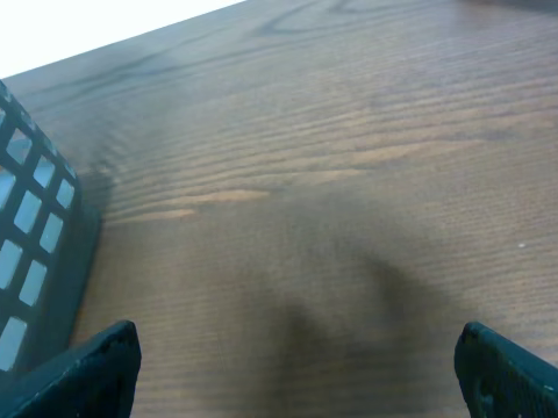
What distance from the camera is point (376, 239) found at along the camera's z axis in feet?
0.78

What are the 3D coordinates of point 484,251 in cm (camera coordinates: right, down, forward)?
(11.9, 2.5, 21.3)

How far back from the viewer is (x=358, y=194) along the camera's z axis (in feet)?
0.86

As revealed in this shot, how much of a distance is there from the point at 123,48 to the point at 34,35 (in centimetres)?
13.3

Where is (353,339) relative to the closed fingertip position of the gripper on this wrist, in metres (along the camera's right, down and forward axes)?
(0.039, 0.038, 0.110)

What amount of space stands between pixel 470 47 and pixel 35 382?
0.37 meters

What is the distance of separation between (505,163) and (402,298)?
11.9cm

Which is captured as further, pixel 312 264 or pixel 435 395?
pixel 312 264

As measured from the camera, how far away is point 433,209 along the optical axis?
239 millimetres

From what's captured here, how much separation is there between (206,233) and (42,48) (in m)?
0.45

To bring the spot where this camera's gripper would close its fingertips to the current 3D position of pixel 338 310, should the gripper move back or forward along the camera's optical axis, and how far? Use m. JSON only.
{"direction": "forward", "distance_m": 0.123}

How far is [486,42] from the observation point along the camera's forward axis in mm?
319

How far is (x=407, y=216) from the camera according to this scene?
24.1cm

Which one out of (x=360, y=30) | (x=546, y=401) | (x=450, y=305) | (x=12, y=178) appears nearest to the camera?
(x=546, y=401)

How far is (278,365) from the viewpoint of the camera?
0.21m

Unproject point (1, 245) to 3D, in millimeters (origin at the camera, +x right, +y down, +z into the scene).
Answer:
(-147, 20, 205)

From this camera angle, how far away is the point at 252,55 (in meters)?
0.41

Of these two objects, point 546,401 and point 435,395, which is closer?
point 546,401

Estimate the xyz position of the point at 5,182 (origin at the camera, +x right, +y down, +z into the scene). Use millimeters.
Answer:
(-155, -15, 218)

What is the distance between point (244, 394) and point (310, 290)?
0.224 feet

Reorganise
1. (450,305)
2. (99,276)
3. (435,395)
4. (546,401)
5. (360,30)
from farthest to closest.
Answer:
(360,30), (99,276), (450,305), (435,395), (546,401)

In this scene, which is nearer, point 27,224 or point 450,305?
point 450,305

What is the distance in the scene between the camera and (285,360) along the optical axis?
210mm

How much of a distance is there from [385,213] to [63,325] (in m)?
0.22

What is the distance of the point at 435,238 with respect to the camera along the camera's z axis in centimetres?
22.6

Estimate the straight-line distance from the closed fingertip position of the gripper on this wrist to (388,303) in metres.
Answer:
0.13

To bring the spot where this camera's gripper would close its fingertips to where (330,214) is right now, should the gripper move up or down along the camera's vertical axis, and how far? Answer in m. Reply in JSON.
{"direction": "up", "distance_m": 0.030}
